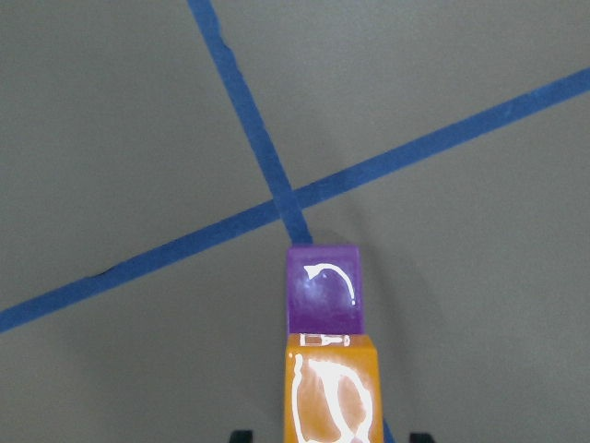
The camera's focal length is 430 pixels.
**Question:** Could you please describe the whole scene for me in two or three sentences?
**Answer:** A shiny purple block and a shiny orange block appear one above the other in the lower middle of the view. They are on or above a plain grey surface marked with blue lines that cross. Small dark shapes, possibly the tips of a gripper, peek in at the bottom edge.

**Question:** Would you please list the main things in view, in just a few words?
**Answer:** Purple block, orange block, blue lines, grey surface

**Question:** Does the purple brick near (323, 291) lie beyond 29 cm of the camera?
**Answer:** No.

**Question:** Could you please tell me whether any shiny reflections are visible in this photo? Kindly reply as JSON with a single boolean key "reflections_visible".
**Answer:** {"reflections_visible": true}

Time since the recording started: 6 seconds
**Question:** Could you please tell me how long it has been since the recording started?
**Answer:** It has been 6 seconds since the recording started.

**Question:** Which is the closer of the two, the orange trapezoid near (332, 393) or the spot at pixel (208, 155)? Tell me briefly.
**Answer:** The orange trapezoid near (332, 393).

